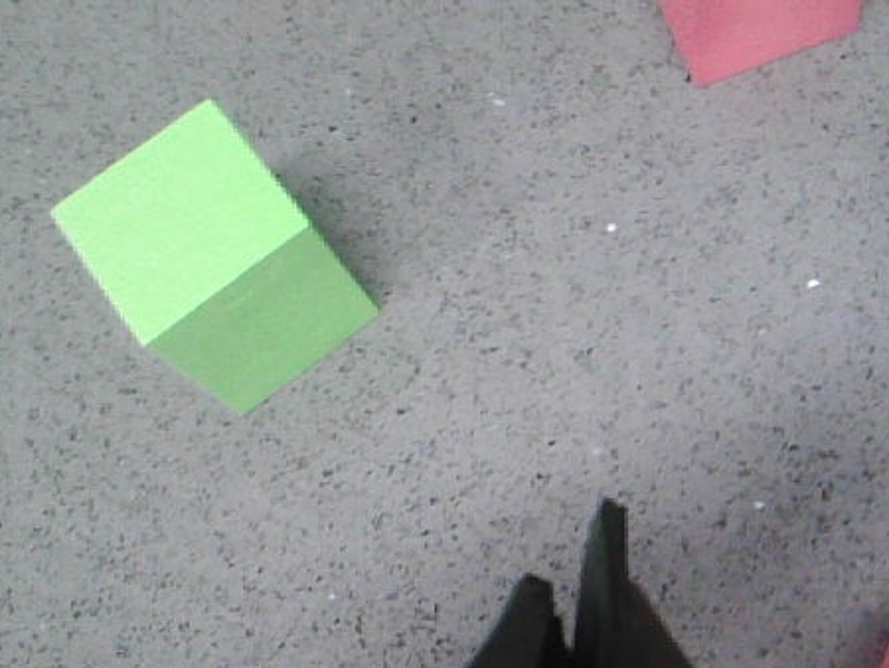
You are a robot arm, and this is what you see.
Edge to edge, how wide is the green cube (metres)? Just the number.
0.059
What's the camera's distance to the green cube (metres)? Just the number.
0.284
